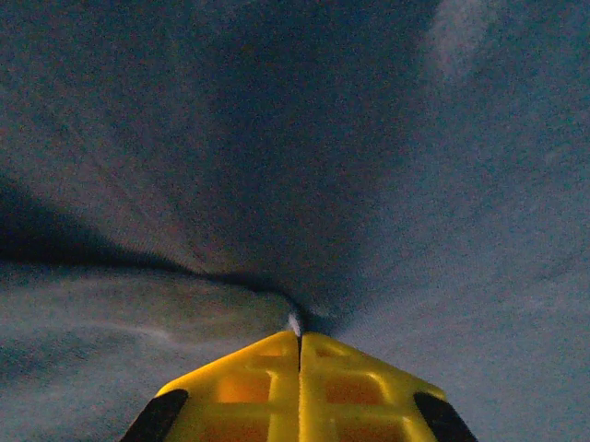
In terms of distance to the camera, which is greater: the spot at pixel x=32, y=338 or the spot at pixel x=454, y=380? The spot at pixel x=454, y=380
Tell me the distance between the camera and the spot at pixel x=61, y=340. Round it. ~9 centimeters
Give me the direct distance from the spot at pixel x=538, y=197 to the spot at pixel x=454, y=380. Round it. ~8 centimeters
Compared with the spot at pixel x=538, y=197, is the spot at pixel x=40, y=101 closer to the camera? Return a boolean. True
